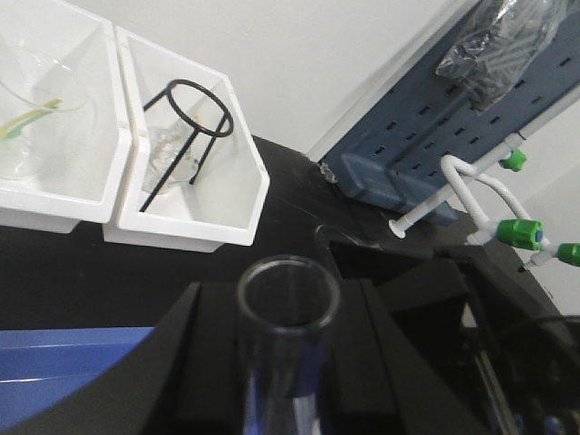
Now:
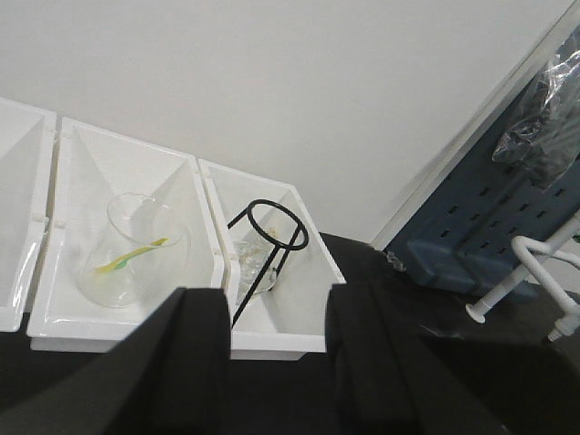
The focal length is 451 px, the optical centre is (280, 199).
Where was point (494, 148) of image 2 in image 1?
[440, 61]
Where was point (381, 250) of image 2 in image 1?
[315, 162]
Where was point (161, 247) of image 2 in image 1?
[57, 111]
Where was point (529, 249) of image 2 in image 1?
[456, 168]
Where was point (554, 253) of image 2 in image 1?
[479, 176]
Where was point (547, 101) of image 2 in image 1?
[500, 16]
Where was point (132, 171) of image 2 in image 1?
[35, 29]
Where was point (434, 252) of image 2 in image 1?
[367, 167]
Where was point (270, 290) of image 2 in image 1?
[191, 182]
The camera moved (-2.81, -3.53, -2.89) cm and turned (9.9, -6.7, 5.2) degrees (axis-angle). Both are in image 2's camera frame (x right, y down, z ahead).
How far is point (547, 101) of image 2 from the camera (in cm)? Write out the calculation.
In image 1: (500, 16)
Lens distortion: small
With the camera's turn undone = (500, 16) rotated by (-9.9, 6.7, -5.2) degrees = (539, 72)
Shift in y = 72 - 101 = -29 px
Pixels from centre = 72 - 199 = -127 px
Depth = (focal length * move down - pixels from centre * move ahead) / shift = (451 * (-3.53) - (-127) * (-2.89)) / (-29) = (-1592.03 - 367.03) / (-29) = -1959.06 / (-29) = 67.6 cm
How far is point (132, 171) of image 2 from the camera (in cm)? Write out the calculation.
In image 1: (35, 29)
Lens distortion: small
With the camera's turn undone = (35, 29) rotated by (-9.9, 6.7, -5.2) degrees = (99, 138)
Shift in x = 99 - 132 = -33 px
Pixels from centre = 99 - 280 = -181 px
Depth = (focal length * move right - pixels from centre * move ahead) / shift = (451 * (-2.81) - (-181) * (-2.89)) / (-33) = (-1267.31 - 523.09) / (-33) = -1790.4 / (-33) = 54.3 cm
